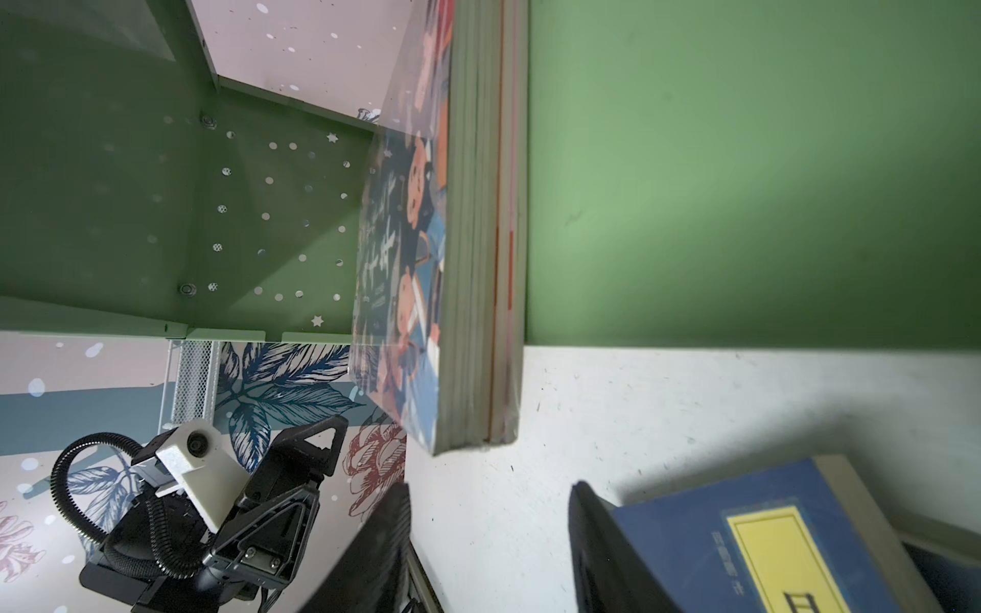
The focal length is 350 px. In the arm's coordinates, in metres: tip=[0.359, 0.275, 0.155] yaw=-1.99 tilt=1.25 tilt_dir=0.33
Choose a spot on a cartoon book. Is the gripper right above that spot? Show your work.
Cartoon book: pixel (437, 346)
Going straight down, the gripper lands at: (766, 463)
Gap right in the image ≈ 0.004 m
Gap up in the image ≈ 0.037 m
Image right, in the arm's axes = (cos(yaw), sin(yaw)) = (cos(-1.99), sin(-1.99)) = (-0.407, -0.913)
Image up, in the arm's axes = (-sin(yaw), cos(yaw)) = (0.913, -0.407)
Move = gap right × image right + gap up × image up = 0.004 × (-0.407, -0.913) + 0.037 × (0.913, -0.407) = (0.032, -0.019) m
Goal = tip + move = (0.359, 0.275) + (0.032, -0.019) = (0.391, 0.256) m
Length of the move = √(0.032² + (-0.019)²) = 0.037 m
Lined up (within 0.02 m)? 0.037 ≥ 0.02, so no
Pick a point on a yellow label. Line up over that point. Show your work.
Yellow label: pixel (788, 569)
Going straight down, the gripper lands at: (766, 463)
Gap right in the image ≈ 0.013 m
Gap up in the image ≈ -0.031 m
Image right, in the arm's axes = (cos(yaw), sin(yaw)) = (cos(-1.99), sin(-1.99)) = (-0.407, -0.913)
Image up, in the arm's axes = (-sin(yaw), cos(yaw)) = (0.913, -0.407)
Move = gap right × image right + gap up × image up = 0.013 × (-0.407, -0.913) + (-0.031) × (0.913, -0.407) = (-0.034, 0.001) m
Goal = tip + move = (0.359, 0.275) + (-0.034, 0.001) = (0.325, 0.276) m
Length of the move = √((-0.034)² + 0.001²) = 0.034 m
Lined up to begin with (within 0.02 m)? 0.034 ≥ 0.02, so no
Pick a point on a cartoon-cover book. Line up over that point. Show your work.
Cartoon-cover book: pixel (417, 203)
Going straight down, the gripper lands at: (766, 463)
Gap right in the image ≈ -0.016 m
Gap up in the image ≈ 0.090 m
Image right, in the arm's axes = (cos(yaw), sin(yaw)) = (cos(-1.99), sin(-1.99)) = (-0.407, -0.913)
Image up, in the arm's axes = (-sin(yaw), cos(yaw)) = (0.913, -0.407)
Move = gap right × image right + gap up × image up = -0.016 × (-0.407, -0.913) + 0.090 × (0.913, -0.407) = (0.089, -0.022) m
Goal = tip + move = (0.359, 0.275) + (0.089, -0.022) = (0.448, 0.253) m
Length of the move = √(0.089² + (-0.022)²) = 0.092 m
Lined up to begin with (within 0.02 m)? 0.092 ≥ 0.02, so no
